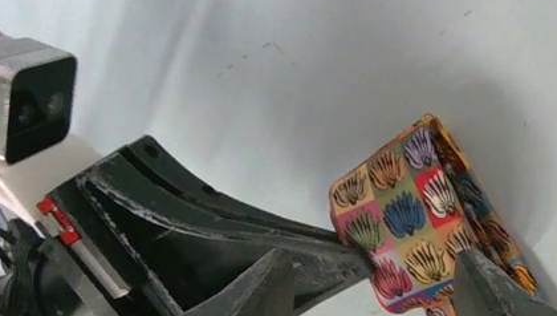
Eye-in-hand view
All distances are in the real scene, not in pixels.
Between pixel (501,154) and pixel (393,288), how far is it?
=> About 75 mm.
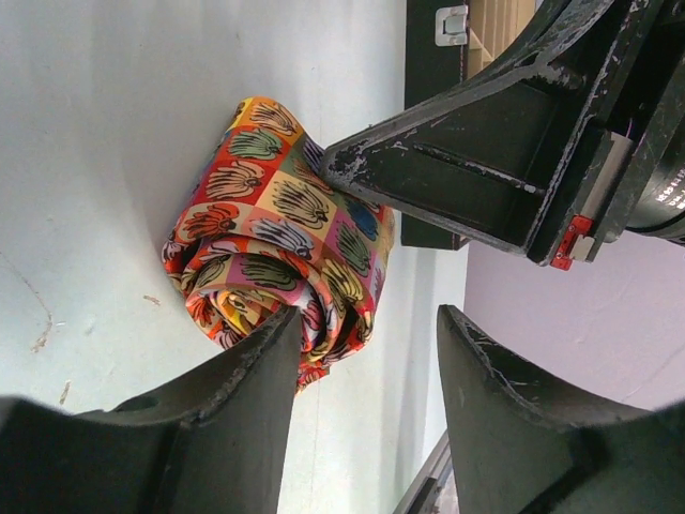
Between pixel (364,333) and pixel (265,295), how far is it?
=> About 37 mm.
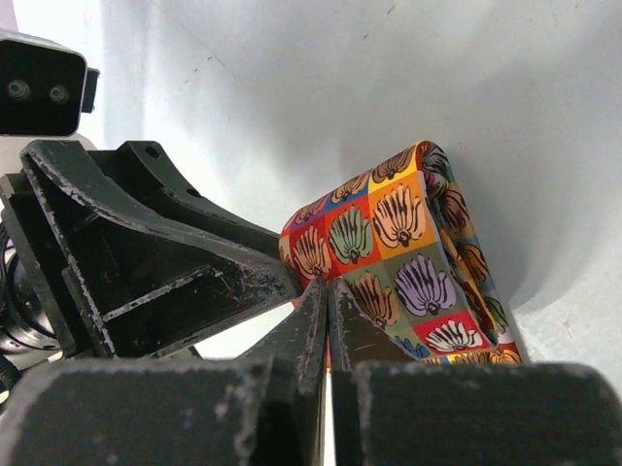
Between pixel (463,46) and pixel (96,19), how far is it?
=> About 314 mm.
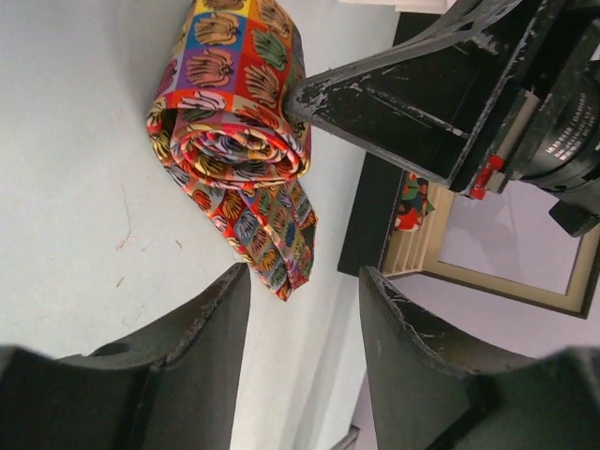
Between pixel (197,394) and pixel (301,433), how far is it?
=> About 448 mm.
